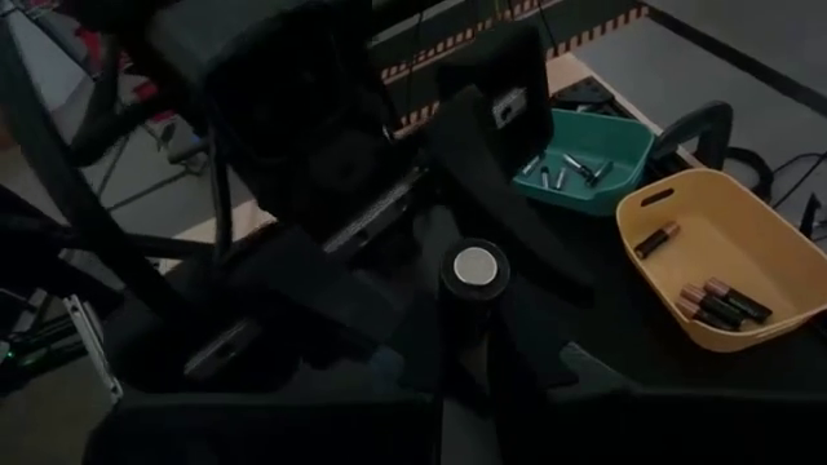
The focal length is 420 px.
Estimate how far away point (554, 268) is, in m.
0.117
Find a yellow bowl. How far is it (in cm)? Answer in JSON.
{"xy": [713, 265], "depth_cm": 38.1}
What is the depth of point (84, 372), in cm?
60.5
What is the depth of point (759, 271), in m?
0.357
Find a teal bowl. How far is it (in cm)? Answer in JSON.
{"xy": [588, 162], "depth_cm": 50.6}
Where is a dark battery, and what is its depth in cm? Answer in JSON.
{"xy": [474, 296], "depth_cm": 8.1}
